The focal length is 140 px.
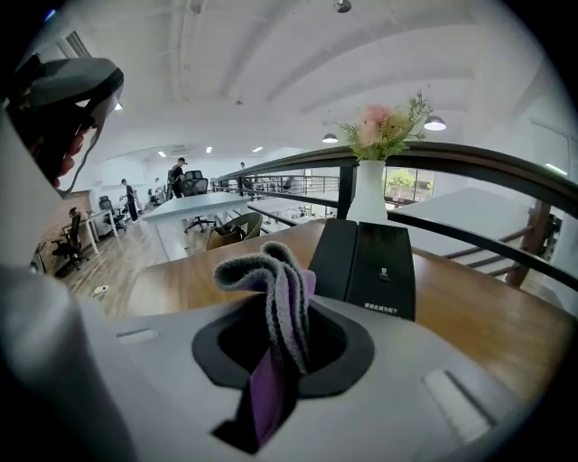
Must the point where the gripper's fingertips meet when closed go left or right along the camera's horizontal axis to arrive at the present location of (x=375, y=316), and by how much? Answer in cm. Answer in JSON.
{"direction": "right", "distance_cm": 5.8}

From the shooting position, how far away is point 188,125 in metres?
3.413

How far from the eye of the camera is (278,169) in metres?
0.940

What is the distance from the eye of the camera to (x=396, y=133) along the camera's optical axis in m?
0.184

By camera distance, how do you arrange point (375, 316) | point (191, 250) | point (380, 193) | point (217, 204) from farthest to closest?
point (191, 250) > point (217, 204) > point (380, 193) > point (375, 316)

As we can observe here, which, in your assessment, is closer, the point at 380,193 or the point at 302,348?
the point at 302,348

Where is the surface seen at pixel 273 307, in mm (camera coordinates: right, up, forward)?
(-9, -49, 78)

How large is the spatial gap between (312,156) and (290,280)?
0.716 metres

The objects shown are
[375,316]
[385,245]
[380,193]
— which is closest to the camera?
[375,316]

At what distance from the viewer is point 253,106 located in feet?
12.581

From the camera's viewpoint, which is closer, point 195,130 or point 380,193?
point 380,193

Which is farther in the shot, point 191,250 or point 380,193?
point 191,250

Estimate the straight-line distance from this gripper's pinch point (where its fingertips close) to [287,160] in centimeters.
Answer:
86.3

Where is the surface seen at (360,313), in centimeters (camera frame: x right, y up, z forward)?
(4.4, -5.2, 7.0)

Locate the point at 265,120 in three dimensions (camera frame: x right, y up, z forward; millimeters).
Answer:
(-846, 4020, 4277)

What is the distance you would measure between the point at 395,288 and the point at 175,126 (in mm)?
6171

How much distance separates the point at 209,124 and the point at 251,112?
1.517 metres

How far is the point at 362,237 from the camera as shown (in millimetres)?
178

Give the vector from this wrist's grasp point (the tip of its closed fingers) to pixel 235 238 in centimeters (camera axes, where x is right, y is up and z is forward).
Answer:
(-35.8, -1.6, 80.9)

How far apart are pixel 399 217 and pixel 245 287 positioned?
1.756ft

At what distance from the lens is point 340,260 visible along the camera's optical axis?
0.539ft

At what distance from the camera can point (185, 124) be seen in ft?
10.957

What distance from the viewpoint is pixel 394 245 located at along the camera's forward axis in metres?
0.156

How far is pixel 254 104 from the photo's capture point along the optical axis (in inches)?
148.90

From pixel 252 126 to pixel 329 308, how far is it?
581.5 centimetres

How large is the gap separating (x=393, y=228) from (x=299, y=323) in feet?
0.612

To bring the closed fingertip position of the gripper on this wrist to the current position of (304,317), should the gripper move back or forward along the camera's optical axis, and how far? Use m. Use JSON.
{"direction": "back", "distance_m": 0.028}
